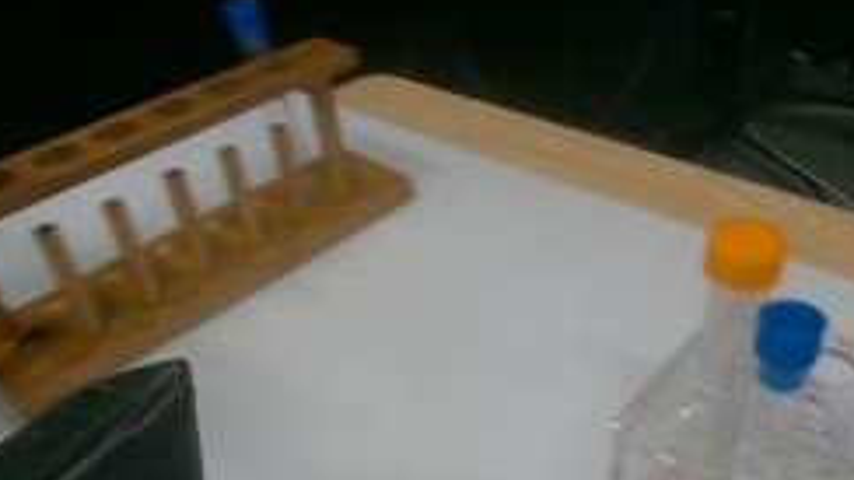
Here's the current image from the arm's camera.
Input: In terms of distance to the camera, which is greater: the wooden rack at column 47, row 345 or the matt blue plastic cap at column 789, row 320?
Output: The wooden rack
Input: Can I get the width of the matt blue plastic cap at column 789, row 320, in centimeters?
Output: Roughly 1.4 cm
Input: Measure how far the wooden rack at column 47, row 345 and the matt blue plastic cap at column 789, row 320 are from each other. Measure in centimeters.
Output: Roughly 32.8 cm
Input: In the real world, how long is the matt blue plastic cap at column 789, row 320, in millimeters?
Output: Roughly 23 mm
